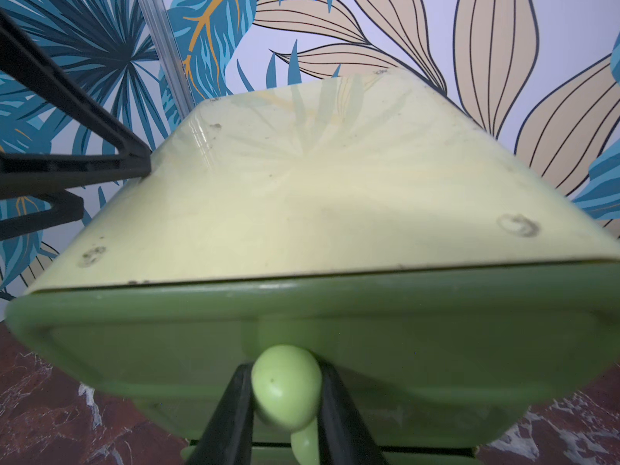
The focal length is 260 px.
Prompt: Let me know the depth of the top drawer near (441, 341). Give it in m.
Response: About 0.083 m from the camera.

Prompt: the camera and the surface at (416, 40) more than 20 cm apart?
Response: Yes.

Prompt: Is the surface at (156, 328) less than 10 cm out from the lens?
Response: Yes.

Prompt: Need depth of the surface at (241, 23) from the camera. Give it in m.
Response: Looks like 0.441 m.

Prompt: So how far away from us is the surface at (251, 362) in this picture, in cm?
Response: The camera is 9.3 cm from the surface at (251, 362).

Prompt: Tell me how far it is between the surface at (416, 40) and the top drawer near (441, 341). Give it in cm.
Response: approx 39.0 cm

